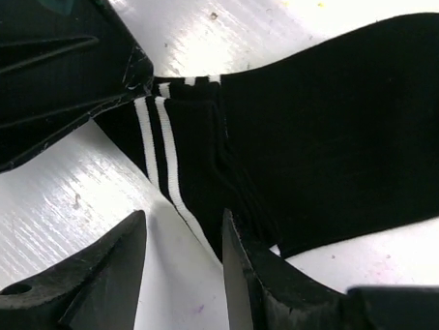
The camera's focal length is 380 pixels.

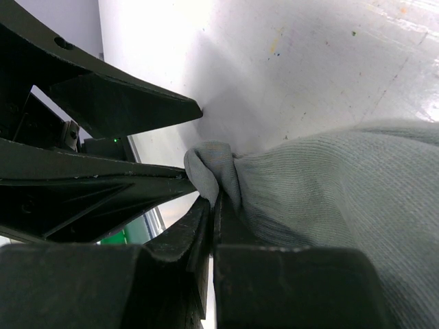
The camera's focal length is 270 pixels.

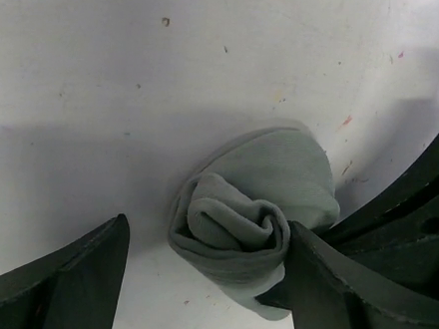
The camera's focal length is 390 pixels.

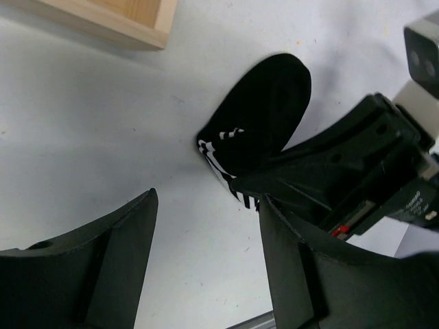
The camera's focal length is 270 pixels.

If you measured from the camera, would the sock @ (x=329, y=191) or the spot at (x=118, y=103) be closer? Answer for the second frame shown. sock @ (x=329, y=191)
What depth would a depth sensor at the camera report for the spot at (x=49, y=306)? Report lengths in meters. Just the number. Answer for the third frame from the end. 0.029
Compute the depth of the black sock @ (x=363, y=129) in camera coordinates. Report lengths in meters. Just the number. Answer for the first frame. 0.155
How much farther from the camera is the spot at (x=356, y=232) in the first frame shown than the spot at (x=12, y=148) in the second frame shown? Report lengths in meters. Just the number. 0.057
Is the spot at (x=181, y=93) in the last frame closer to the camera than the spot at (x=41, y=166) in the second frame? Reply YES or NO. NO
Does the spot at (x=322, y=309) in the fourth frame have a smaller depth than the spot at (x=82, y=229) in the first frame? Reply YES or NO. YES
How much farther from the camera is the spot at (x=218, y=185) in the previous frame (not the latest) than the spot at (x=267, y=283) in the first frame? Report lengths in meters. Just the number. 0.066
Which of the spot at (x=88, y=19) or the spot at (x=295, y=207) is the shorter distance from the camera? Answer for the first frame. spot at (x=88, y=19)
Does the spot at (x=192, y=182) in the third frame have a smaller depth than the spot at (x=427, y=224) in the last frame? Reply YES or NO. YES
